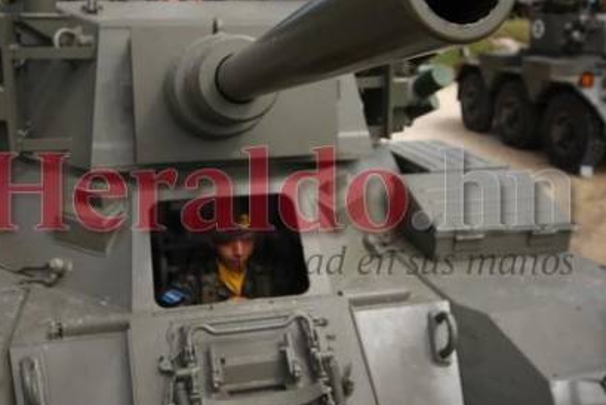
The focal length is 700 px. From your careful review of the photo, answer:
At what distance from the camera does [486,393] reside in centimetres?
301

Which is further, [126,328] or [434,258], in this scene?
[434,258]

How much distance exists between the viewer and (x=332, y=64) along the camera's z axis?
2088 mm

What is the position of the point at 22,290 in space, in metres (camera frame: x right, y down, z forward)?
(-1.38, 0.43, 3.41)

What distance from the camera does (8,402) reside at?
2666mm

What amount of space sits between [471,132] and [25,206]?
1358 cm

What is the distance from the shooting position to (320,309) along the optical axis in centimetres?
310

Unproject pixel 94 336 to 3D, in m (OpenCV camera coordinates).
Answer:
(-0.87, 0.55, 2.90)

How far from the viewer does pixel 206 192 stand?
366 cm

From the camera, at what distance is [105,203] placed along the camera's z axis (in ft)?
12.1

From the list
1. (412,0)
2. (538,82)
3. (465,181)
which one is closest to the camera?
(412,0)

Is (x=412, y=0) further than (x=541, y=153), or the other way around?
(x=541, y=153)

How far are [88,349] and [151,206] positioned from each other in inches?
37.2

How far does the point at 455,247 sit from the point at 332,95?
41.5 inches

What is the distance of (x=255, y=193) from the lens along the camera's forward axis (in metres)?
3.73

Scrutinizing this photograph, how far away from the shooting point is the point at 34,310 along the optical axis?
3164 mm

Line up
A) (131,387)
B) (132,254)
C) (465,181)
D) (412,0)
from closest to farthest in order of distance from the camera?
(412,0), (131,387), (132,254), (465,181)

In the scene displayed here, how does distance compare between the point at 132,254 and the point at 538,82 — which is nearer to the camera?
the point at 132,254

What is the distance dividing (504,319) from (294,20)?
5.50 feet

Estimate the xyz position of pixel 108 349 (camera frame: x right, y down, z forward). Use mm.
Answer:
(-796, 597, 2856)

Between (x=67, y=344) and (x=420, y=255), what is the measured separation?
1861 millimetres

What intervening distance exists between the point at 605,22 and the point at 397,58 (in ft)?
41.2

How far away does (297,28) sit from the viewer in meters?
2.08
